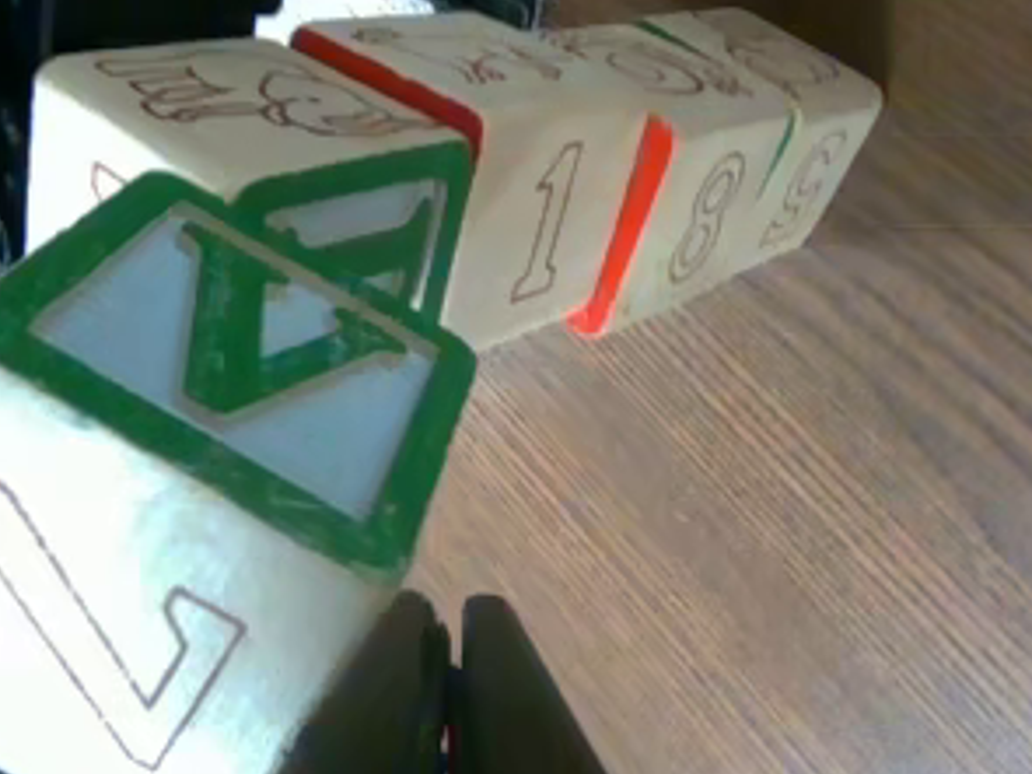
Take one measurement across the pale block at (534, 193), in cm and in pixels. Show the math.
Physical size ≈ 3.7 cm
Edges: (438, 17), (589, 294)
Size in the image = √((589 − 438)² + (294 − 17)²) = 315 px
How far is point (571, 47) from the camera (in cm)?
14.2
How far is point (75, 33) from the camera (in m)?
0.115
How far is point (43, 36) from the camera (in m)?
0.115
